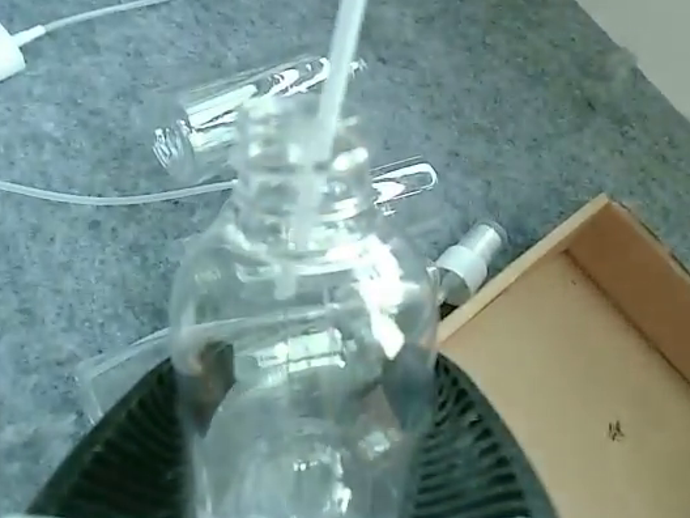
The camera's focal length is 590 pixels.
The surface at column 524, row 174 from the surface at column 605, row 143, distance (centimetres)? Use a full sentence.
Between the surface at column 524, row 174 and the surface at column 605, row 143, the distance is 7.7 centimetres.
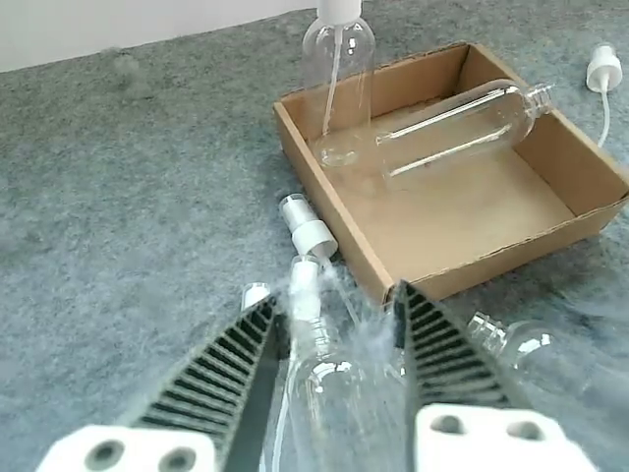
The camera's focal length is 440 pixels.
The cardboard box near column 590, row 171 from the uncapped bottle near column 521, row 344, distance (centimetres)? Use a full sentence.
Between the cardboard box near column 590, row 171 and the uncapped bottle near column 521, row 344, the distance is 10.8 centimetres.
